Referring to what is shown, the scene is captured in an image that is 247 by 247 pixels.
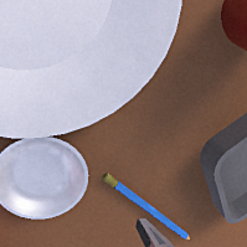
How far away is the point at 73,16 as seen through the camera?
0.204 m

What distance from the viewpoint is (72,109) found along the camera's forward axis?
0.710ft

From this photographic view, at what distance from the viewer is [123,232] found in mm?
299

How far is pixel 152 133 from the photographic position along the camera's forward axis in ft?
0.863

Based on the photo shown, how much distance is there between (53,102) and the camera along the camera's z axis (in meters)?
0.213

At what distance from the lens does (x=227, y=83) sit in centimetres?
26.9

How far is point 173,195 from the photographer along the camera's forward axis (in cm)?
29.8
